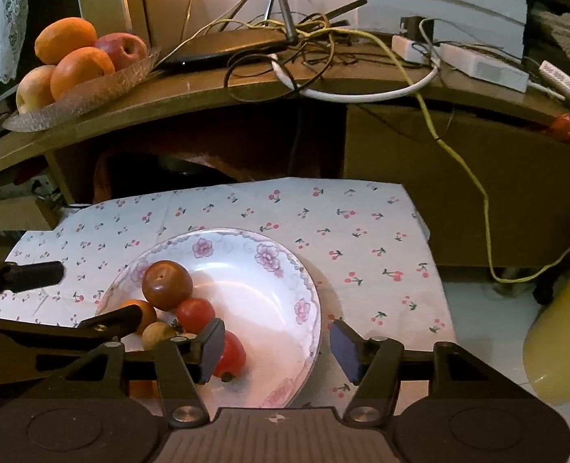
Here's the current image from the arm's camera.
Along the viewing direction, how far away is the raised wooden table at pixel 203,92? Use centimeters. 27.5cm
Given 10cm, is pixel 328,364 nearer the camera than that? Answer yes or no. no
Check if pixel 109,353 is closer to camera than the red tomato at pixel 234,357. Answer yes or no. yes
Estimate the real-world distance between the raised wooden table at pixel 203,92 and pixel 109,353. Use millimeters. 270mm
